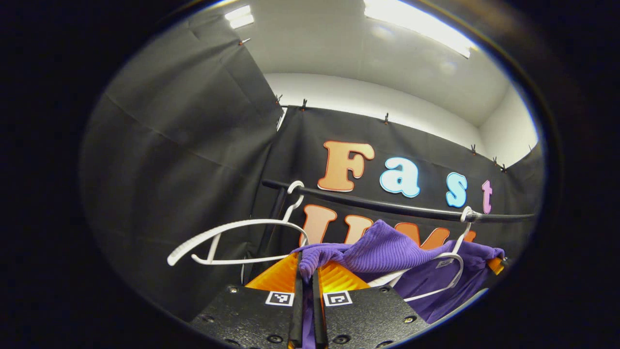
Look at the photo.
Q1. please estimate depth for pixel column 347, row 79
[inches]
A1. 73.5 inches.

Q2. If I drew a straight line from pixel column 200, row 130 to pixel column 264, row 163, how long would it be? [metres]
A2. 0.435 metres.

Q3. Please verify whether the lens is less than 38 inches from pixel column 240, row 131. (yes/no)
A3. Yes.

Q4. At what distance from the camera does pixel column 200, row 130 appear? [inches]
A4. 16.5 inches.

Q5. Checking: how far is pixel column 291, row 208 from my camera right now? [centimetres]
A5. 28.5 centimetres.

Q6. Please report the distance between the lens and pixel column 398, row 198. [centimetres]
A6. 61.8 centimetres.

